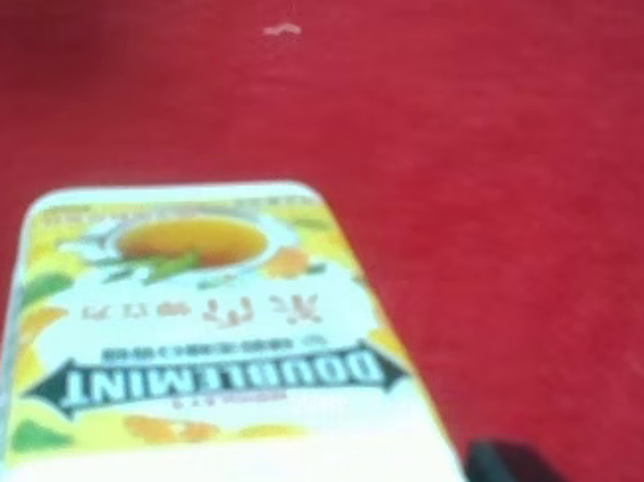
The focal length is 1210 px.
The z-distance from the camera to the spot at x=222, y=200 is 16.4 cm.
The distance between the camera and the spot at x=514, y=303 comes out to 27.8 cm.
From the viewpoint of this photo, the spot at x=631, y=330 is 28.0 cm away.
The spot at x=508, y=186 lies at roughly 27.3 cm from the camera.
